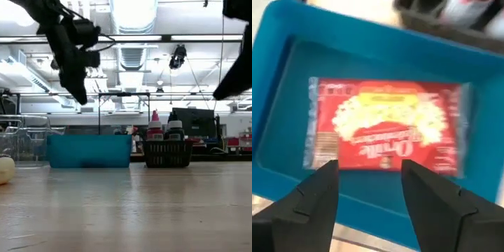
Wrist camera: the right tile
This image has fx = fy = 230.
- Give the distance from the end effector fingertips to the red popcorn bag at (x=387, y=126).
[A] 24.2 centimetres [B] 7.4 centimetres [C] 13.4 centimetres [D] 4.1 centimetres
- [C] 13.4 centimetres
